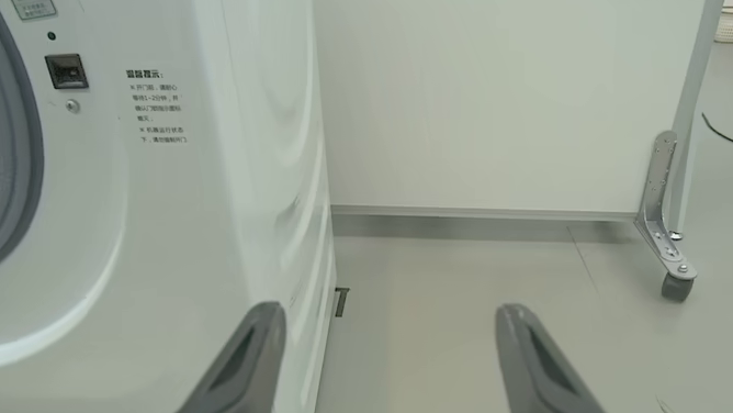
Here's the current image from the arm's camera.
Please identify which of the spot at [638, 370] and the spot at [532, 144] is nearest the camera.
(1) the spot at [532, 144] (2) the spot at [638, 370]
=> (2)
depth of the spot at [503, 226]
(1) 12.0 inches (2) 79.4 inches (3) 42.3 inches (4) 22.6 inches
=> (3)
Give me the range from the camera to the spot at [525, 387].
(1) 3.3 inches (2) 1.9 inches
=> (1)
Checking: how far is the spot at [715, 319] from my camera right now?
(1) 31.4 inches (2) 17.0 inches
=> (1)
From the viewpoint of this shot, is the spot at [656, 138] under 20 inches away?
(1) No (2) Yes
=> (1)
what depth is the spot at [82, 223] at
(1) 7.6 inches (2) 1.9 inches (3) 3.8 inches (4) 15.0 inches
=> (4)
